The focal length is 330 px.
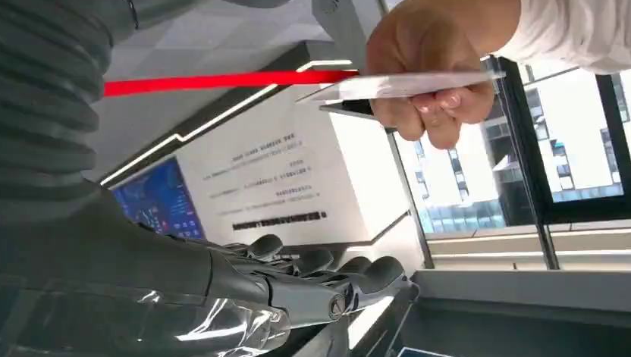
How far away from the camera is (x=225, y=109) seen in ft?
12.823

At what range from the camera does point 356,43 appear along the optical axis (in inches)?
52.29

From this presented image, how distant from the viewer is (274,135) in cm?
368.5

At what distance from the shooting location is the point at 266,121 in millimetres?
3707

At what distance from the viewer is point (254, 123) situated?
3.798 m

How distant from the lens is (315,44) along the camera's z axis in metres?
3.380

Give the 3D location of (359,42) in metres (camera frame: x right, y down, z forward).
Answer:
(0.175, -0.547, 1.320)

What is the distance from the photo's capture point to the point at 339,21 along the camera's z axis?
1346 mm

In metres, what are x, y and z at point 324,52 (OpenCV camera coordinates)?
(0.091, -1.325, 3.452)

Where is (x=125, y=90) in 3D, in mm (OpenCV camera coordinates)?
(-423, -196, 728)

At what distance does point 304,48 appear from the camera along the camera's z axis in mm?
3325

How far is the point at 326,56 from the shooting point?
346.8 centimetres
